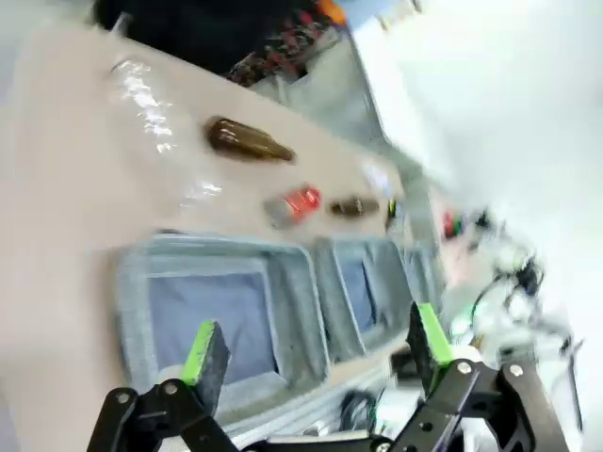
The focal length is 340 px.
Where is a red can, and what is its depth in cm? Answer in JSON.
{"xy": [287, 209], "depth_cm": 57.6}
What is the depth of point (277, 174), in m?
0.653
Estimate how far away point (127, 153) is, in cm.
40.5
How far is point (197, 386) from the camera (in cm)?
10.1
